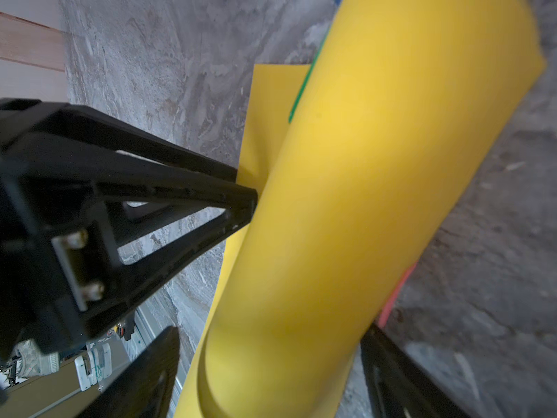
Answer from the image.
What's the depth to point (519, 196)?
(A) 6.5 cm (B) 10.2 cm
A
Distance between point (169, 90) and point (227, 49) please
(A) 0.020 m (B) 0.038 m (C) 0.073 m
C
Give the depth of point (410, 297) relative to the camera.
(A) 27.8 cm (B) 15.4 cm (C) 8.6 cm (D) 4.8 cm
C
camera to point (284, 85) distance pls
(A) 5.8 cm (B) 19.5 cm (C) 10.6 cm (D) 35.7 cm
C
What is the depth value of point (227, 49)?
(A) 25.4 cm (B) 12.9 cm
B
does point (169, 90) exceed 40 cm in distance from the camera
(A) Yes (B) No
B
